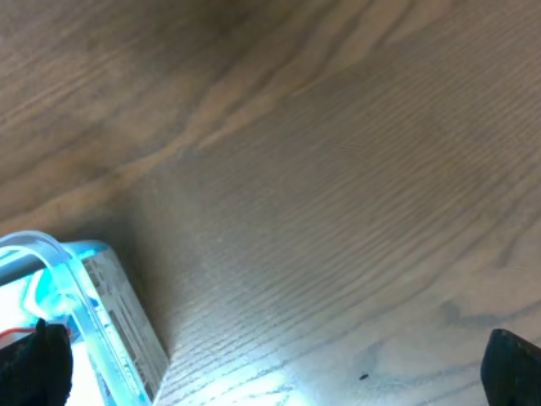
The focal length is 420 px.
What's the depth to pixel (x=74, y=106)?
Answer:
Roughly 29.1 centimeters.
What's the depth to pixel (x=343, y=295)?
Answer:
Roughly 29.4 centimeters.
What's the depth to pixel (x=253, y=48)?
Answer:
Roughly 29.3 centimeters.
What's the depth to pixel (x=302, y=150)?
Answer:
Roughly 29.4 centimeters.
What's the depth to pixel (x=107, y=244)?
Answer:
Roughly 29.1 centimeters.
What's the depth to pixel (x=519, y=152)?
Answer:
Roughly 29.6 centimeters.
